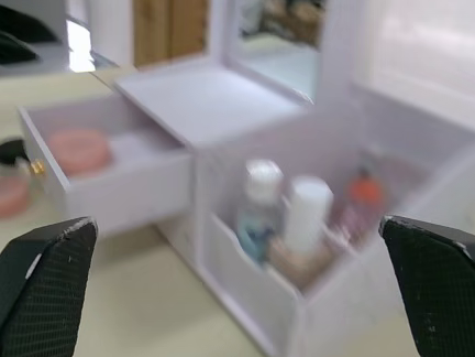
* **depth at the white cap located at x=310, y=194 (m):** 0.255
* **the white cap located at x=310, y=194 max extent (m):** 0.048
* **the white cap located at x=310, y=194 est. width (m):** 0.024
